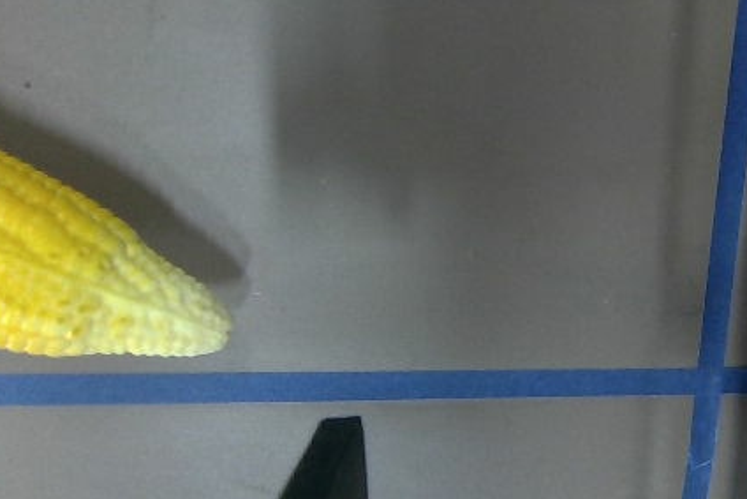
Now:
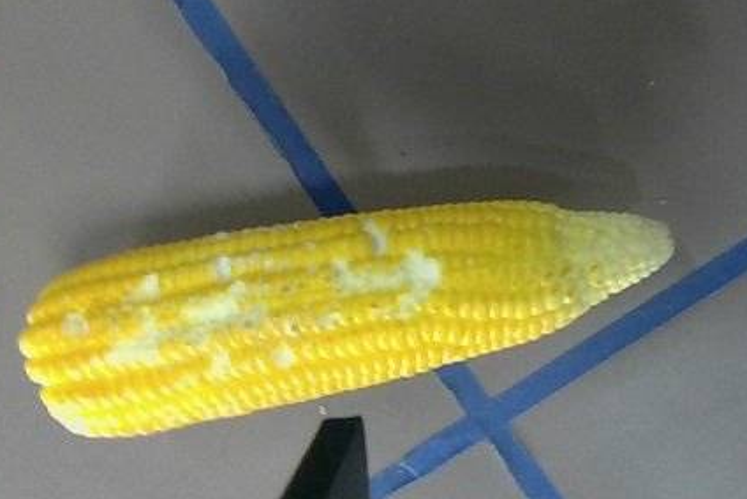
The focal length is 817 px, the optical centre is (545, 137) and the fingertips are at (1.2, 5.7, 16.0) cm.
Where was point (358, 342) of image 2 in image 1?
out of view
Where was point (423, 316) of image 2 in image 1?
out of view
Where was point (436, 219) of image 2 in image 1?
out of view
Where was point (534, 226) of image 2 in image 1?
[92, 245]
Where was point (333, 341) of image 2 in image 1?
out of view
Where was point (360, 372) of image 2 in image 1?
out of view
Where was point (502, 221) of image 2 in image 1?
[64, 219]
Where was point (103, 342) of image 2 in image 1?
out of view
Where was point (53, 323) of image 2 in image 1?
out of view
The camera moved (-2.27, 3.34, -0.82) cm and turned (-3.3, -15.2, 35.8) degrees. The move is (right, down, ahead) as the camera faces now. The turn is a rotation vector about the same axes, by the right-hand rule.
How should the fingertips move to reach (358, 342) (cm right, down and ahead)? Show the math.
In image 1: out of view, so can't triangulate
Estimated depth ≈ 22.2 cm
Right of the camera = (x - centre x) × depth / focal length = (358 - 545) × 22.2 / 817 = -5.1 cm
Down from the camera = (y - centre y) × depth / focal length = (342 - 137) × 22.2 / 817 = 5.6 cm
From the fingertips = (right, down, depth) - fingertips = (-5.1, 5.6, 22.2) - (1.2, 5.7, 16.0) = (-6.3, -0.1, 6.2) cm
If I closed now, would that point be between the fingertips? no
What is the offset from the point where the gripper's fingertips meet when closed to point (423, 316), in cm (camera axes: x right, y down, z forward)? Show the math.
In image 1: out of view, so can't triangulate
Estimated depth ≈ 22.3 cm
Right of the camera = (x - centre x) × depth / focal length = (423 - 545) × 22.3 / 817 = -3.3 cm
Down from the camera = (y - centre y) × depth / focal length = (316 - 137) × 22.3 / 817 = 4.9 cm
From the fingertips = (right, down, depth) - fingertips = (-3.3, 4.9, 22.3) - (1.2, 5.7, 16.0) = (-4.5, -0.8, 6.3) cm
If I closed now, would that point be between the fingertips? no
